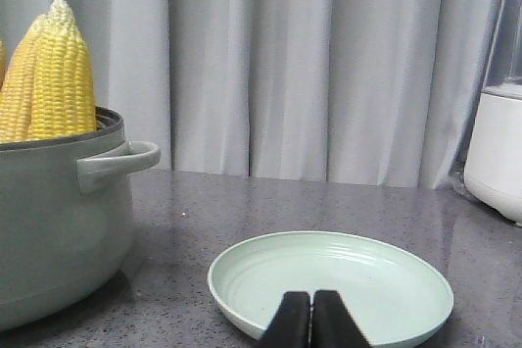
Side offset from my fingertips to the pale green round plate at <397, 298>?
74 millimeters to the right

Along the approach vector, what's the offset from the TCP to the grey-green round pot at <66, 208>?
approx. 202 millimeters

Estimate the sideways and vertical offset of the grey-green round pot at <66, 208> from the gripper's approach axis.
162 millimeters to the left and 47 millimeters down

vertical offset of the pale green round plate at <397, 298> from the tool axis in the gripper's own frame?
151 millimeters down

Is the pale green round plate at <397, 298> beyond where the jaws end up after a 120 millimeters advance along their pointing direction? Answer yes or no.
yes

